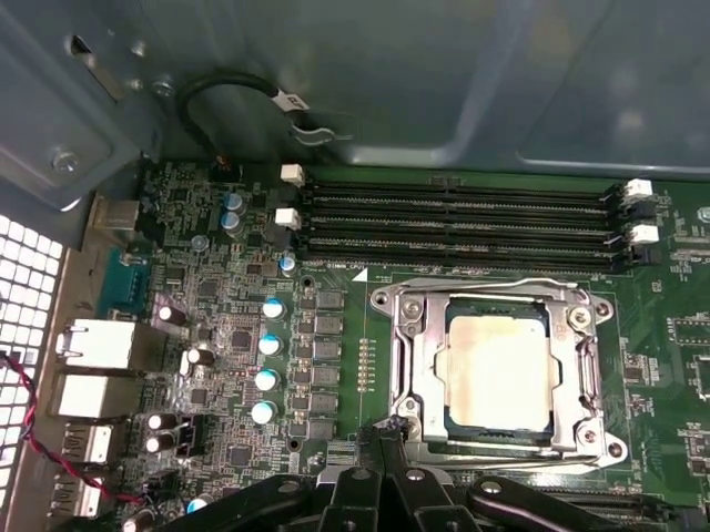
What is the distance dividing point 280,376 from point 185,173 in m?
0.106

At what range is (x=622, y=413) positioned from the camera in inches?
6.96

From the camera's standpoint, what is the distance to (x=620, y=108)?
0.525 feet

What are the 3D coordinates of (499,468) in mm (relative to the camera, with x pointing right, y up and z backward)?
(57, -76, -170)

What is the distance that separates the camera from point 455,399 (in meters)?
0.172

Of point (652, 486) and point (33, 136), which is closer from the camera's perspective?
point (33, 136)

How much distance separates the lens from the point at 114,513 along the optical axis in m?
0.166

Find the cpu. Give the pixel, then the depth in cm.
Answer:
(496, 369), 17.4 cm

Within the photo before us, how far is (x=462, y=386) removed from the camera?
0.569 feet

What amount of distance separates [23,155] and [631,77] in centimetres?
19.1

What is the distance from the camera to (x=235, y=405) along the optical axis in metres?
0.180

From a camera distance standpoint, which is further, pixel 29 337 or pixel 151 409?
pixel 151 409

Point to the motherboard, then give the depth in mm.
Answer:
(334, 334), 183 mm

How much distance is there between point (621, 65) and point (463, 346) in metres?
0.112

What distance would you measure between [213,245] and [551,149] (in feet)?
0.508

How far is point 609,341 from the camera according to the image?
18.5cm

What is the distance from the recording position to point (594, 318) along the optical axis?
182mm

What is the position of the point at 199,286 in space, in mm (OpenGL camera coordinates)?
(-68, -6, -193)

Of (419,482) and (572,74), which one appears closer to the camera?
(419,482)
